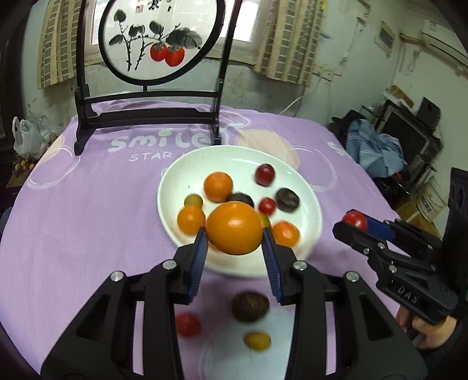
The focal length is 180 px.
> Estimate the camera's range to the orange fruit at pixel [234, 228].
101 mm
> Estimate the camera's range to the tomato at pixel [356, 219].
135 mm
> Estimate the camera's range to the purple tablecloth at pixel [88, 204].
217 mm
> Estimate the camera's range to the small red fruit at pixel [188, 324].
136 mm
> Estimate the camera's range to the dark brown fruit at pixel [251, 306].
163 mm
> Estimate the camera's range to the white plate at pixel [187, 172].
300 mm
